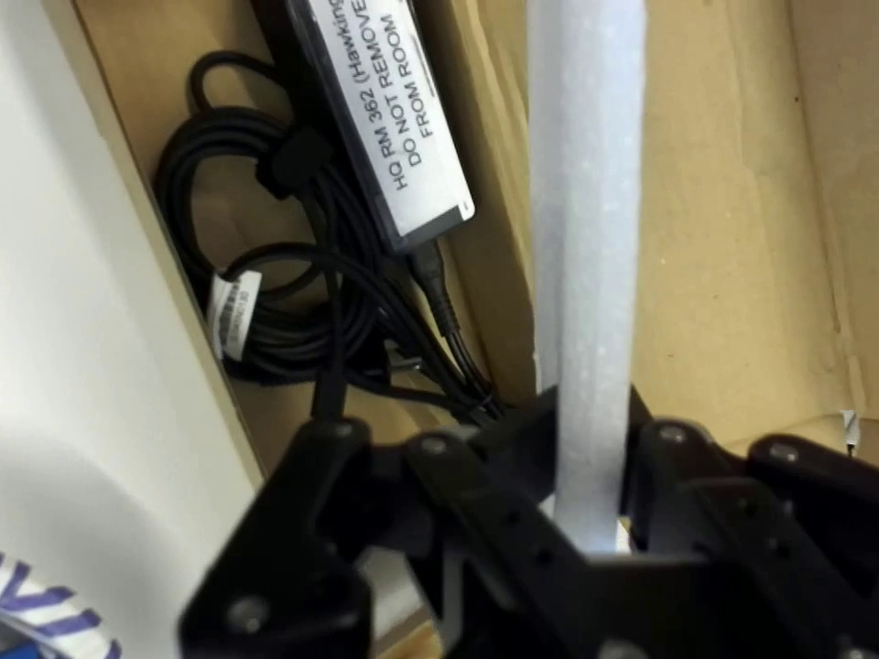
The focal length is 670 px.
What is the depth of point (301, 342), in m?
0.25
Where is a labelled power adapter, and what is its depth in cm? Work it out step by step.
Position in the image: (400, 119)
Endpoints: (339, 128), (438, 93)
Size in pixels = sqrt((438 - 339)**2 + (128 - 93)**2) = 105 px
Actual size ~ 3.8 cm
Distance from the camera = focal length * actual size / size in pixels = 670 * 3.8 / 105 = 24.2 cm
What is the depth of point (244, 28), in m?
0.25
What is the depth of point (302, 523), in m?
0.10
